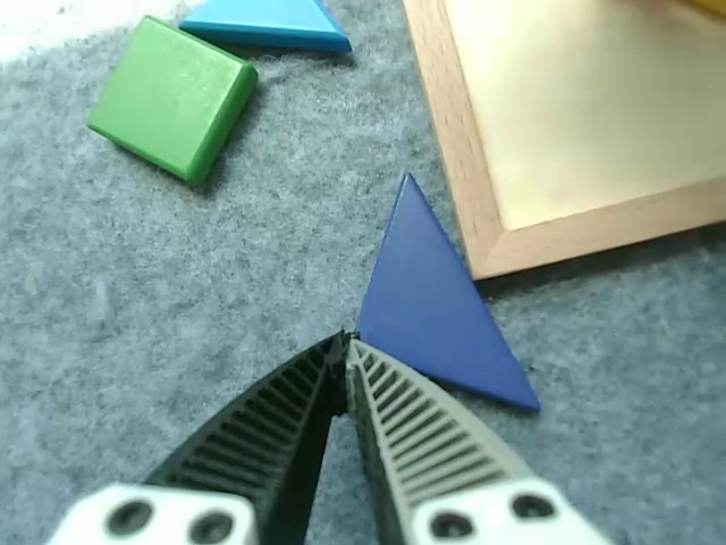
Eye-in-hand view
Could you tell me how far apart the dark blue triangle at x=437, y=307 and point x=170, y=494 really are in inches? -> 2.8 in
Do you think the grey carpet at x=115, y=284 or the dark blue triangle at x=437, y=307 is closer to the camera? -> The dark blue triangle
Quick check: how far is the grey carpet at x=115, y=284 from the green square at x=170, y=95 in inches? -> 2.2 in
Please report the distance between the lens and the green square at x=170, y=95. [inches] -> 5.4 in
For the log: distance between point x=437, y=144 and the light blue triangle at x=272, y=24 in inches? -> 2.1 in
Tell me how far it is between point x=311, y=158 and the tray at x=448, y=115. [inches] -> 1.5 in
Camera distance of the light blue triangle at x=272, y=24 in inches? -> 5.3 in
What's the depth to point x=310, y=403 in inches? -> 4.1 in
